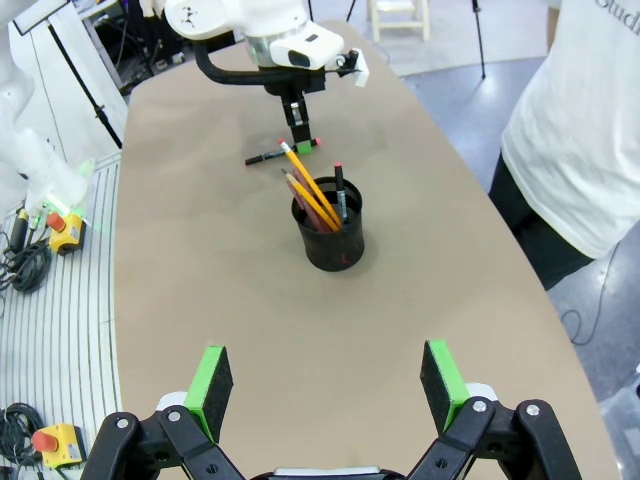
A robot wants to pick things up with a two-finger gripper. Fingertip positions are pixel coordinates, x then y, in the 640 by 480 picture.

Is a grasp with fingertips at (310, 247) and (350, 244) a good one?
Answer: No

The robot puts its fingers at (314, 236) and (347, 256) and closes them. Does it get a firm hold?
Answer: No

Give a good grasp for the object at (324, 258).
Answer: [[298, 246], [368, 233]]

